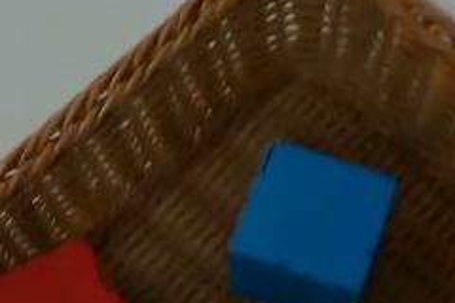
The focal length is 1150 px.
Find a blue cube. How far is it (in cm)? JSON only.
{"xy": [311, 222], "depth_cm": 42.7}
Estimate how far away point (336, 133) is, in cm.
49.7
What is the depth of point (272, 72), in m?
0.51
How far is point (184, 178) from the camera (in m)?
0.50
